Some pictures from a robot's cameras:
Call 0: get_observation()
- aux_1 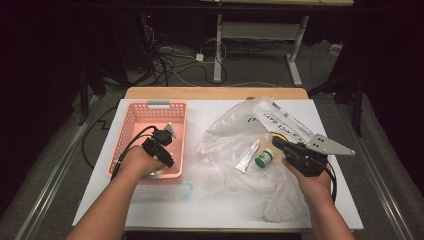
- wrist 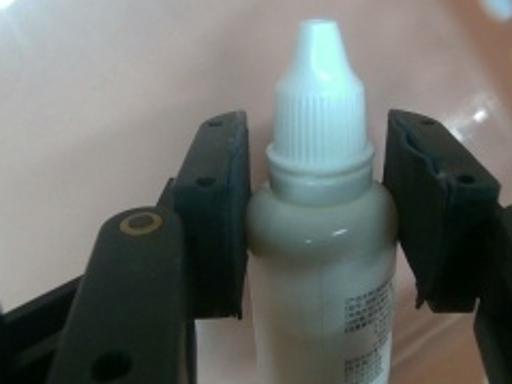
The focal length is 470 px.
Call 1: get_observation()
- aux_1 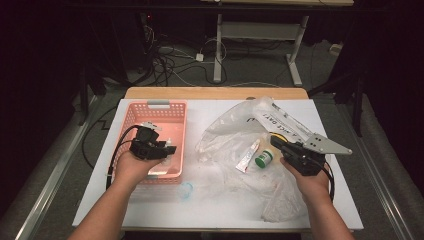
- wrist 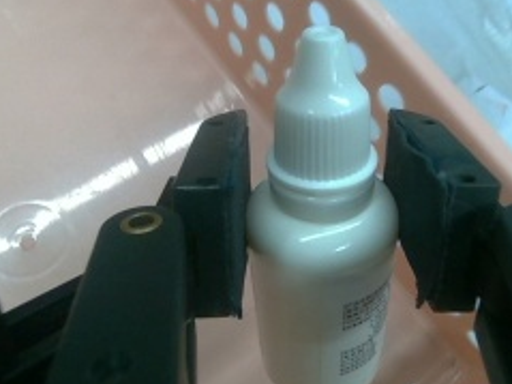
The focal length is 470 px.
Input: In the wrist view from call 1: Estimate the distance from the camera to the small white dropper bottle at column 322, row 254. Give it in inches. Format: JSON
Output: {"result_in": 3.5}
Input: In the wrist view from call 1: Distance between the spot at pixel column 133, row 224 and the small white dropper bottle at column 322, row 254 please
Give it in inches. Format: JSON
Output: {"result_in": 1.4}
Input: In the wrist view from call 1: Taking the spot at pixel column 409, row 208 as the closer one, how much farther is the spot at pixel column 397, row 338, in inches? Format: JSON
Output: {"result_in": 3.1}
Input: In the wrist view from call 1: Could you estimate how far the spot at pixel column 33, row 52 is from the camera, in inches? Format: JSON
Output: {"result_in": 7.3}
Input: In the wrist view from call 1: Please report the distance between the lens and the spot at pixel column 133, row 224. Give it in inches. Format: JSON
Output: {"result_in": 3.0}
